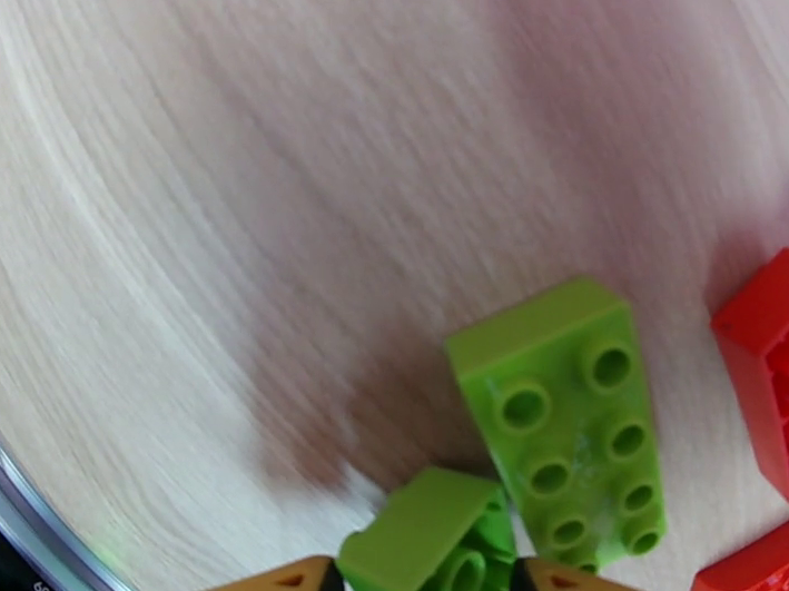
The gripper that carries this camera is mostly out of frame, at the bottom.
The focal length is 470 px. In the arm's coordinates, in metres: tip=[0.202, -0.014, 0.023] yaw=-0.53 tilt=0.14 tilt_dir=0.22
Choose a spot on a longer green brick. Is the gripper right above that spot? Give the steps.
Longer green brick: pixel (564, 416)
Going straight down, the gripper lands at: (435, 576)
Error right in the image: about 0.022 m
Error up in the image: about 0.037 m
Image right, in the arm's axes = (cos(yaw), sin(yaw)) = (cos(-0.53), sin(-0.53)) = (0.863, -0.506)
Image up, in the arm's axes = (-sin(yaw), cos(yaw)) = (0.506, 0.863)
Move = error right * image right + error up * image up = 0.022 * (0.863, -0.506) + 0.037 * (0.506, 0.863) = (0.038, 0.021) m
Target = tip + move = (0.202, -0.014) + (0.038, 0.021) = (0.240, 0.007) m
Distance to move = sqrt(0.038^2 + 0.021^2) = 0.043 m
Lined up (within 0.02 m)? 0.043 >= 0.02, so no
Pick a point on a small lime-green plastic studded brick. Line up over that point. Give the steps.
Small lime-green plastic studded brick: pixel (431, 561)
Going straight down, the gripper lands at: (435, 576)
Error right in the image: about -0.002 m
Error up in the image: about 0.013 m
Image right, in the arm's axes = (cos(yaw), sin(yaw)) = (cos(-0.53), sin(-0.53)) = (0.863, -0.506)
Image up, in the arm's axes = (-sin(yaw), cos(yaw)) = (0.506, 0.863)
Move = error right * image right + error up * image up = -0.002 * (0.863, -0.506) + 0.013 * (0.506, 0.863) = (0.005, 0.012) m
Target = tip + move = (0.202, -0.014) + (0.005, 0.012) = (0.207, -0.002) m
Distance to move = sqrt(0.005^2 + 0.012^2) = 0.013 m
Lined up to begin with (within 0.02 m)? 0.013 < 0.02, so yes
